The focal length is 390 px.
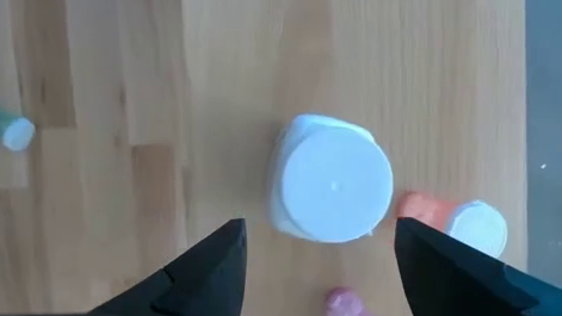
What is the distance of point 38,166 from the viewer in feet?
1.11

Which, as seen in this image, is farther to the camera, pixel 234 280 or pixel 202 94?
pixel 202 94

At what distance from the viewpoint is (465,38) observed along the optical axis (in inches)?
8.66

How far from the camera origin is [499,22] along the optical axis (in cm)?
22.2

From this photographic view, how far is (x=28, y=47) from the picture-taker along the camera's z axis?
33.3cm

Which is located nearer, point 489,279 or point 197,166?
point 489,279

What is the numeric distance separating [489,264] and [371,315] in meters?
0.16

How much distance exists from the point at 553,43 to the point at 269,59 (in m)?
1.39

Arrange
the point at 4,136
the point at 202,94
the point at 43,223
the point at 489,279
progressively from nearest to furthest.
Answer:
the point at 489,279
the point at 202,94
the point at 4,136
the point at 43,223

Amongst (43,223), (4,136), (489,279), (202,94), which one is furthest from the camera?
(43,223)

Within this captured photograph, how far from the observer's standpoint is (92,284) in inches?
13.66

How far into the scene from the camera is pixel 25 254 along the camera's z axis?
34.0 cm

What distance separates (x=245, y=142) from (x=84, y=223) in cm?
21.6

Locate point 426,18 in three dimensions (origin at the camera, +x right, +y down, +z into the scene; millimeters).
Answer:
(82, -79, 217)

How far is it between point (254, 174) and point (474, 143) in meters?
0.13

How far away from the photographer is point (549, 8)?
4.002 ft

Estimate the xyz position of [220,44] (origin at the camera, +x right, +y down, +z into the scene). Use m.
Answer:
(-0.032, -0.060, 0.206)

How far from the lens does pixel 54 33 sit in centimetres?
33.5

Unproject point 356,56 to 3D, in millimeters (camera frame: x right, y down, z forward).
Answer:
(42, -56, 214)

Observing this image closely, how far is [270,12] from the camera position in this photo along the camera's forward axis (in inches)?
8.20

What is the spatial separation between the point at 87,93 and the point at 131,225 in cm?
12.2

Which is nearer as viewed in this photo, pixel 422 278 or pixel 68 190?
pixel 422 278

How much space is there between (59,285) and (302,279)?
0.25 m
